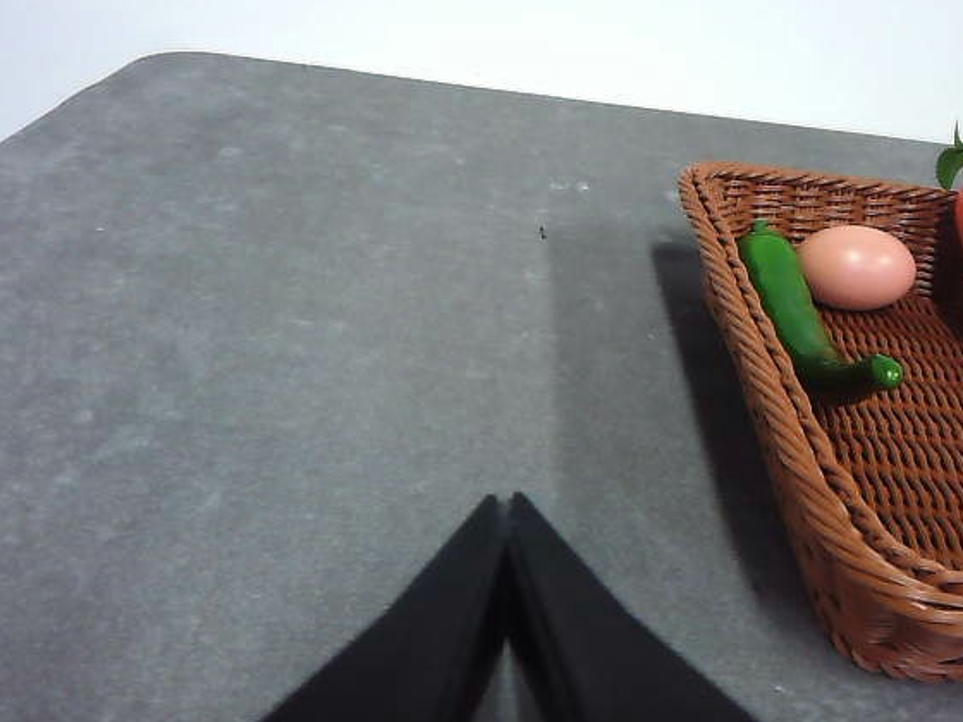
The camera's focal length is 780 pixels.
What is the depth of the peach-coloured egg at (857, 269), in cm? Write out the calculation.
Actual size ≈ 4.3 cm
Endpoints: (857, 226), (857, 310)
Size in the image = 310 - 226 = 84 px
Depth = focal length · actual size / size in the image = 780 · 4.3 / 84 = 39.9 cm
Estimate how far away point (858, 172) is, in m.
0.636
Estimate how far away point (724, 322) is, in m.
0.320
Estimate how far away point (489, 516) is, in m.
0.112
